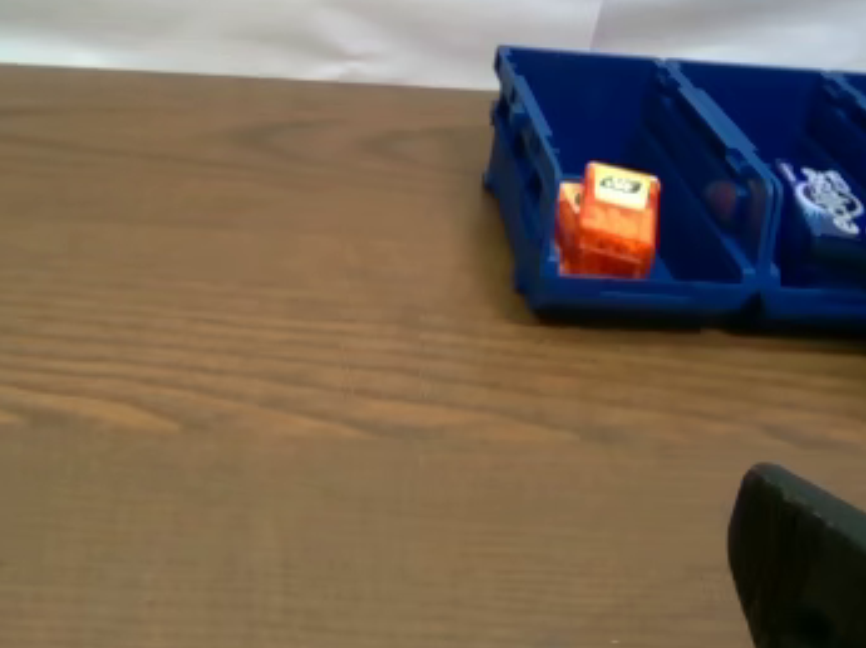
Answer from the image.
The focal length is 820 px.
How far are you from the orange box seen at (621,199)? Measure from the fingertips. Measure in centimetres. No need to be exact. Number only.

34

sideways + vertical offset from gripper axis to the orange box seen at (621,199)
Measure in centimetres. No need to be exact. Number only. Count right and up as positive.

13, -10

